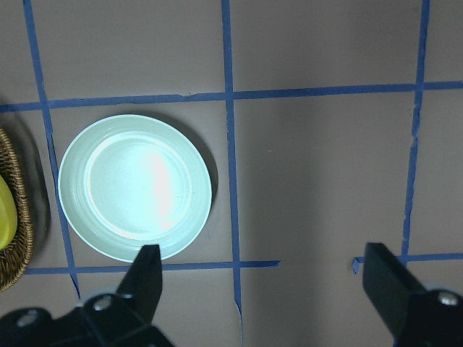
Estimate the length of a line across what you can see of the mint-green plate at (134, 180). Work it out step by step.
Real size ≈ 19.7 cm
Edges: (58, 194), (210, 181)
Size in pixels = sqrt((210 - 58)^2 + (194 - 181)^2) = 153 px
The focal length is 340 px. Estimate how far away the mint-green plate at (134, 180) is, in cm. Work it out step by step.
Depth = focal length * real size / size in pixels = 340 * 19.7 / 153 = 43.8 cm
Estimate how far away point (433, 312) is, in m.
0.10
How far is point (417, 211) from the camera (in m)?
0.47
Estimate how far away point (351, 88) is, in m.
0.42
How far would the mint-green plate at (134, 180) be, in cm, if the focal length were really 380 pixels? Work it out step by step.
Depth = focal length * real size / size in pixels = 380 * 19.7 / 153 = 48.9 cm
